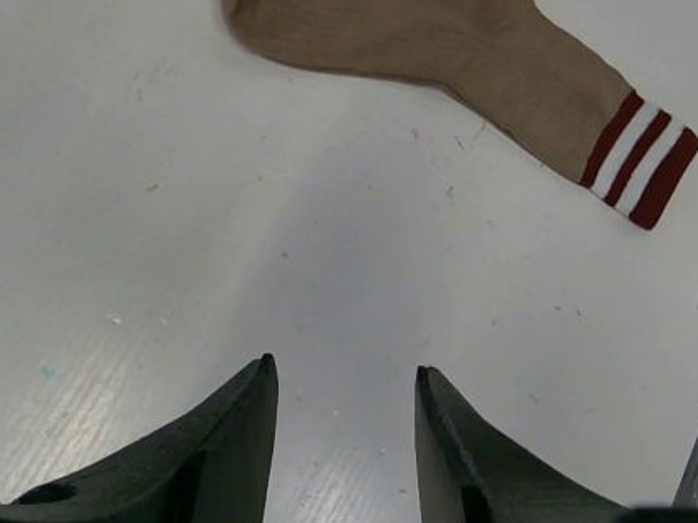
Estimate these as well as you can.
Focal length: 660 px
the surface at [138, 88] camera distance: 34.7 cm
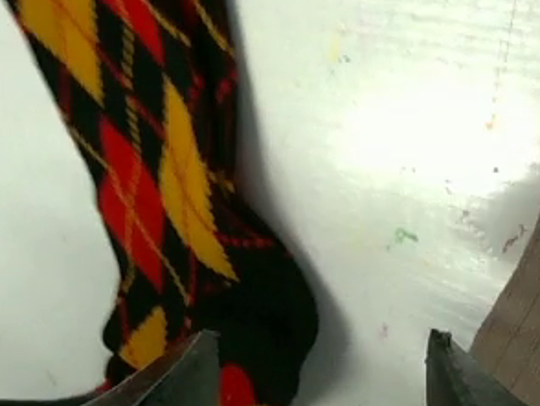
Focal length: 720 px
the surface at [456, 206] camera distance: 17.1 cm
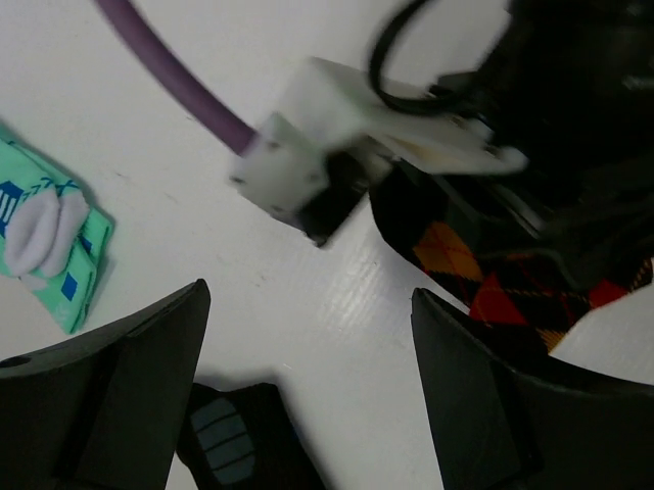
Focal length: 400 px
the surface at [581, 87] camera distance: 11.1 cm
